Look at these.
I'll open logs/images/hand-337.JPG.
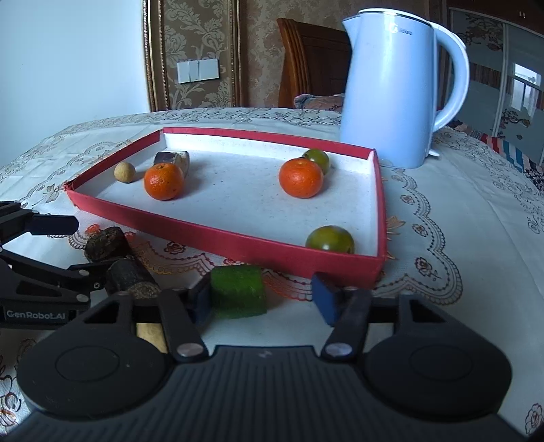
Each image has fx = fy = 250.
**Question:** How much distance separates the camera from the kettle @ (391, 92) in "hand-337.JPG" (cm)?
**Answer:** approximately 28.5 cm

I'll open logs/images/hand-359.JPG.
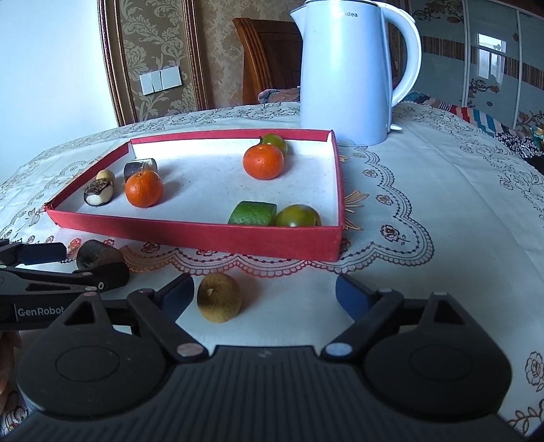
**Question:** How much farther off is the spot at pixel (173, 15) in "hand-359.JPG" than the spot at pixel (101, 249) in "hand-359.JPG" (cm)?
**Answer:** approximately 60.0 cm

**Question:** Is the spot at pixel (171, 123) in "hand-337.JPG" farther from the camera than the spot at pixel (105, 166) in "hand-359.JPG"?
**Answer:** yes

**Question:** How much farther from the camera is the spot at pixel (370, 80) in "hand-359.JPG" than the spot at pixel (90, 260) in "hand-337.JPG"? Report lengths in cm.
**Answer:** 14.2 cm

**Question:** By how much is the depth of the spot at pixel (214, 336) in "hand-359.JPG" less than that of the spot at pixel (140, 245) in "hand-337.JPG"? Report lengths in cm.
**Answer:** 6.4 cm

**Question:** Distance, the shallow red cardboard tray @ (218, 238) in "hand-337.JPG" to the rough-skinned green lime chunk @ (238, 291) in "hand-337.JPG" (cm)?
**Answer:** approximately 5.7 cm

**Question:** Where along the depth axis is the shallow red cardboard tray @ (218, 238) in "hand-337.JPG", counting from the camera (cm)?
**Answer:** approximately 17.1 cm

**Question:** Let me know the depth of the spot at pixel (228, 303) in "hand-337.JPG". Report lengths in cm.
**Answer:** approximately 12.3 cm

